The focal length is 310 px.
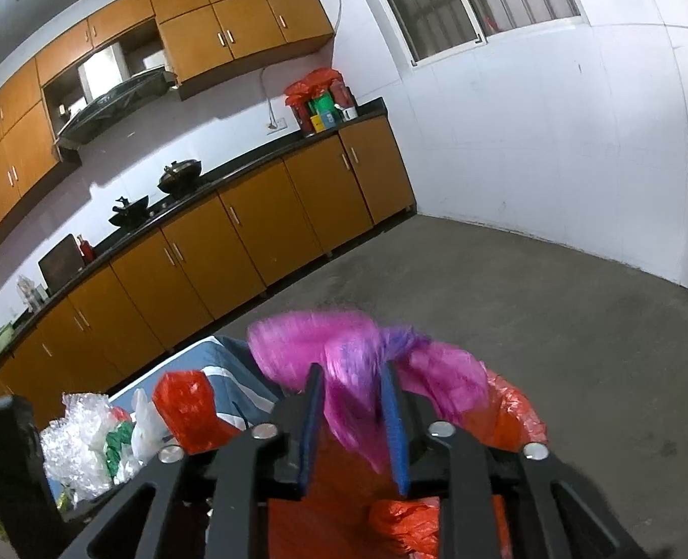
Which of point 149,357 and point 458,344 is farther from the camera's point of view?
point 149,357

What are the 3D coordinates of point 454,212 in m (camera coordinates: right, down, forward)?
(0.667, -0.414, 1.787)

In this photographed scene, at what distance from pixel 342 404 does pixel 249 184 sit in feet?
5.535

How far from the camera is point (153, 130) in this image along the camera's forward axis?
5.564 feet

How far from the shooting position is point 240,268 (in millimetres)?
1720

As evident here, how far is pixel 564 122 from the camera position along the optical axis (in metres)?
0.853

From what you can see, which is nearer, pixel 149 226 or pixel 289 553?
pixel 289 553

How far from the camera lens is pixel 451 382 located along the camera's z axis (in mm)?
126

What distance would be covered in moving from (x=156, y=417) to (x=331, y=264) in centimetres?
163.2

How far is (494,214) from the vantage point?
4.876 feet

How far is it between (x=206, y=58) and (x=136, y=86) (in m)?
0.461

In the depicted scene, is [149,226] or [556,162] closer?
[556,162]

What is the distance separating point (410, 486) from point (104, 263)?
188.4 cm

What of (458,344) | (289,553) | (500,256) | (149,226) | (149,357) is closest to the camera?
(289,553)

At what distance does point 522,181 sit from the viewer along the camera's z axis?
1.203m

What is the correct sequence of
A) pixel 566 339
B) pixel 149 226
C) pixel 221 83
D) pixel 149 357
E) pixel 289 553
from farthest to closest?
pixel 221 83 → pixel 149 357 → pixel 149 226 → pixel 566 339 → pixel 289 553

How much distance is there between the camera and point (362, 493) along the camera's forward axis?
1.212ft

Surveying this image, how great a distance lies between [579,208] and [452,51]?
913 millimetres

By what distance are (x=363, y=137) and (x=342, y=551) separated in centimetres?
195.1

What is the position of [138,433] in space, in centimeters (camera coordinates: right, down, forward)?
(-27.5, 19.8, 30.7)

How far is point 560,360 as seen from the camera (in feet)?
2.379

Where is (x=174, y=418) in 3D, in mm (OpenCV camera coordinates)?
(-95, 76, 143)

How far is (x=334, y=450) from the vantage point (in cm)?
33.3
